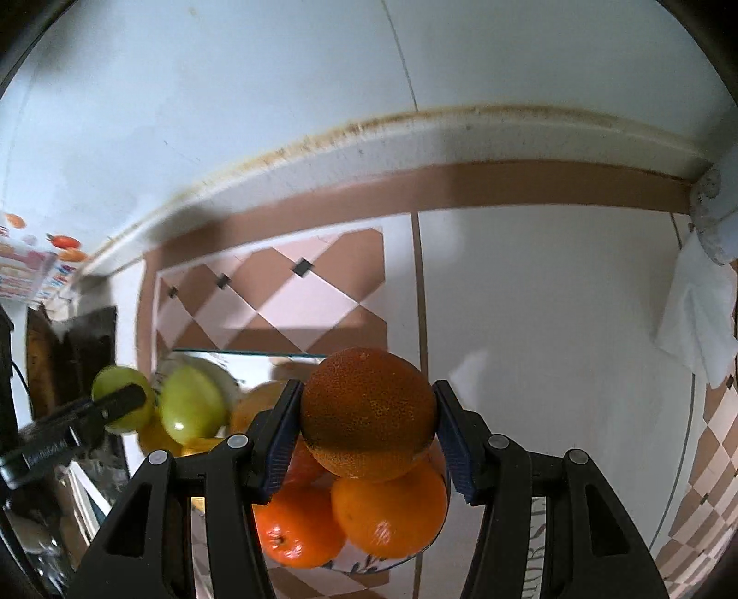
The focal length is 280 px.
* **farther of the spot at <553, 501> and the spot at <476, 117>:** The spot at <476, 117>.
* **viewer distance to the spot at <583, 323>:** 141 mm.
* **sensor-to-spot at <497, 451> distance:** 66 mm.
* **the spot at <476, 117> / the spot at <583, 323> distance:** 143 mm.
